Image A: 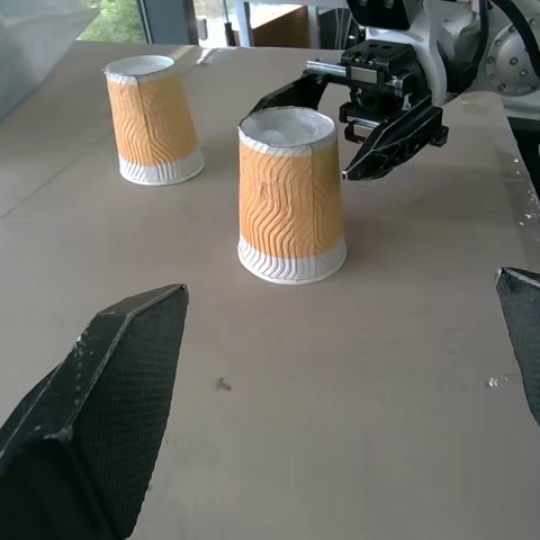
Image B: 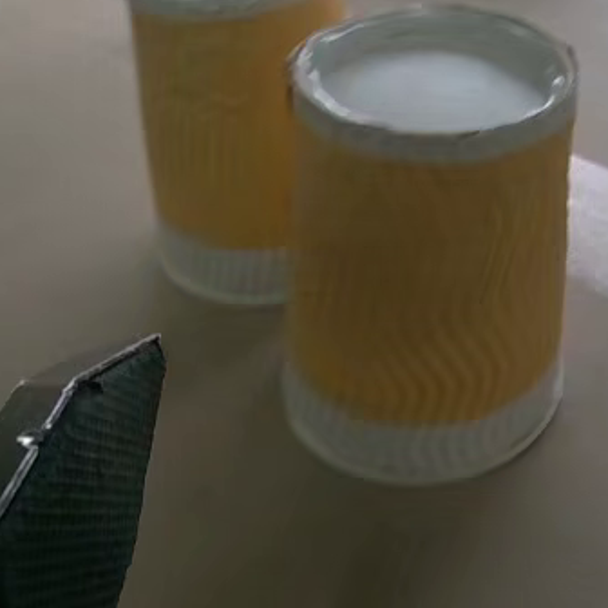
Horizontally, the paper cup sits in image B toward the right.
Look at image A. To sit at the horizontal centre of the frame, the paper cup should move right.
